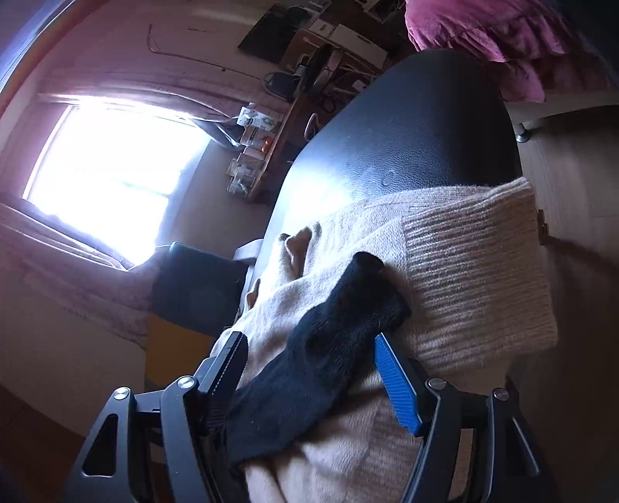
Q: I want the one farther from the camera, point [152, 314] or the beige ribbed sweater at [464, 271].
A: Point [152, 314], I'd say.
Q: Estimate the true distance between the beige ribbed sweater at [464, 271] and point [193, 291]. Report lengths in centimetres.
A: Roughly 115.1 centimetres in a straight line.
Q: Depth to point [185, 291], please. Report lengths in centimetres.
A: Estimated at 104.4 centimetres.
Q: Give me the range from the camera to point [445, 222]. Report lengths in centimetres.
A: Approximately 10.8 centimetres.
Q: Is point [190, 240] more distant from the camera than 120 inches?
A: no
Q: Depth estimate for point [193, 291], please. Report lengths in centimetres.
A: I'd estimate 105.0 centimetres.
